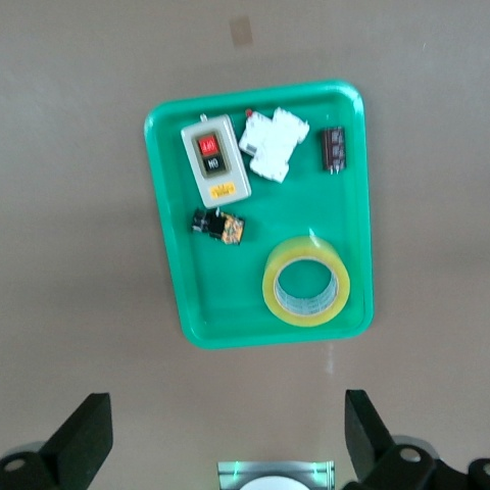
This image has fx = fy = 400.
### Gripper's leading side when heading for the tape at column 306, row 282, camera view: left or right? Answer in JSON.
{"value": "right"}

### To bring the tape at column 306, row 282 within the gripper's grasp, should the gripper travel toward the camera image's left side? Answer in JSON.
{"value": "no"}

